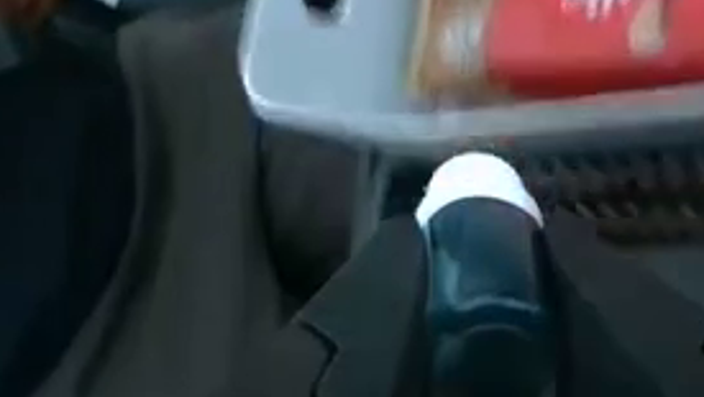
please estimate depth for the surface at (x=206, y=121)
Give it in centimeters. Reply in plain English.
The z-distance from the camera to the surface at (x=206, y=121) is 67.7cm.
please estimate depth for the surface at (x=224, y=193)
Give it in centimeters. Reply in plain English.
The z-distance from the camera to the surface at (x=224, y=193) is 66.0cm.
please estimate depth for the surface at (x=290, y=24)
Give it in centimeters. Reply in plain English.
The z-distance from the camera to the surface at (x=290, y=24) is 24.0cm.
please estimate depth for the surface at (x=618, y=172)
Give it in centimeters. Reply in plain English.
The z-distance from the camera to the surface at (x=618, y=172) is 18.6cm.
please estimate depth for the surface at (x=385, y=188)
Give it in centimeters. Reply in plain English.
The z-distance from the camera to the surface at (x=385, y=188) is 21.9cm.
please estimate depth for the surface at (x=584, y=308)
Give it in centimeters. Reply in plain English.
The z-distance from the camera to the surface at (x=584, y=308) is 8.0cm.
